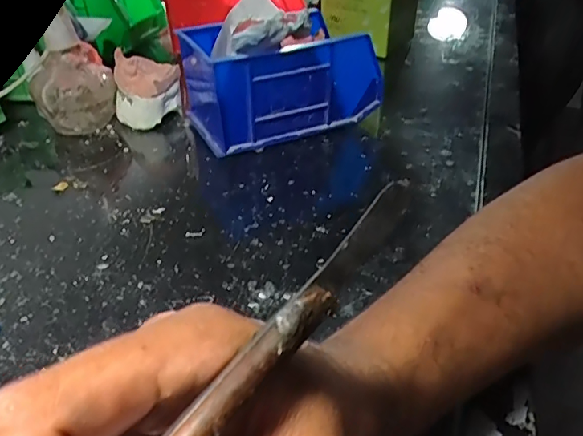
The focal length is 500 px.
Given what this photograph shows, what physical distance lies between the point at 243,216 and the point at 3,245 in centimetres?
17.0

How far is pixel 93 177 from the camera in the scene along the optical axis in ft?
1.39

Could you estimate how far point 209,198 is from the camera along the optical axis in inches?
15.57

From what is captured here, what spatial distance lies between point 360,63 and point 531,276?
0.980 feet

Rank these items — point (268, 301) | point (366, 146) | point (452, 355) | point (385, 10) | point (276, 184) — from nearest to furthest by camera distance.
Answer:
1. point (452, 355)
2. point (268, 301)
3. point (276, 184)
4. point (366, 146)
5. point (385, 10)

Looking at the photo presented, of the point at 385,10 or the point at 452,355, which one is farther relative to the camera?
the point at 385,10

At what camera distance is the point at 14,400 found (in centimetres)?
9.9

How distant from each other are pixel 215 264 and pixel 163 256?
3.6 cm

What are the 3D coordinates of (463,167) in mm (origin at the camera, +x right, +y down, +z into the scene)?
(147, -44, 427)

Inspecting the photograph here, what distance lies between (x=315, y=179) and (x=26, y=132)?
0.975 feet

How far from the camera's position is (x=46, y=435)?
97 mm

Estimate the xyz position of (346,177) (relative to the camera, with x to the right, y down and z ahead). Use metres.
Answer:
(0.047, -0.034, 0.424)

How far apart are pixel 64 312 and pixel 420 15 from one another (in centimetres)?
77.4

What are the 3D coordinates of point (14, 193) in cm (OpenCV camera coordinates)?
(-22.4, -2.0, 40.4)

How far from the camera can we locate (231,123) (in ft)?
1.44

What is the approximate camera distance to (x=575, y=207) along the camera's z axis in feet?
0.81

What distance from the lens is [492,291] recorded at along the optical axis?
0.21 m

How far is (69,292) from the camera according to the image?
314 millimetres

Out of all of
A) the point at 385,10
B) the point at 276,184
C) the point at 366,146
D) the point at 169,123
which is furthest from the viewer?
the point at 385,10

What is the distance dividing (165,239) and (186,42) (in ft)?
0.61

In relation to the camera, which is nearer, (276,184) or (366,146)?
(276,184)

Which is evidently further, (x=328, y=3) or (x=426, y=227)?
(x=328, y=3)

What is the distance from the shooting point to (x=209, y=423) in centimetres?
11.3
